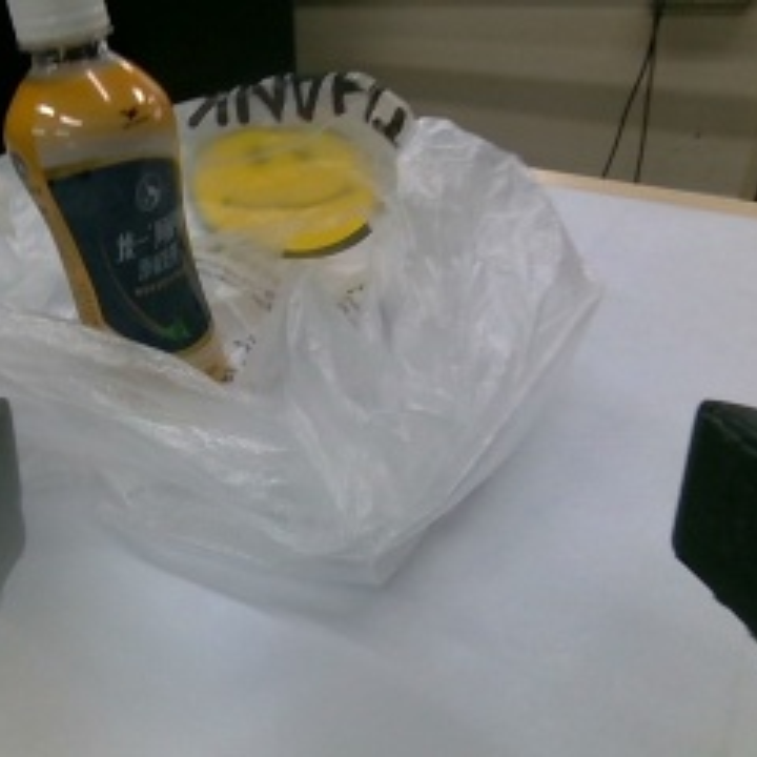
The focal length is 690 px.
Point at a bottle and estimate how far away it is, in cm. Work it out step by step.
Location: (89, 118)
Edge pixels: (38, 207), (180, 177)
Size in the image = √((180 - 38)² + (207 - 177)²) = 145 px
Actual size ≈ 5.0 cm
Depth = focal length · actual size / size in the image = 690 · 5.0 / 145 = 23.8 cm
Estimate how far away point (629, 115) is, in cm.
139.0
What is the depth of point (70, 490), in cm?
25.2
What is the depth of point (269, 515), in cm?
21.9
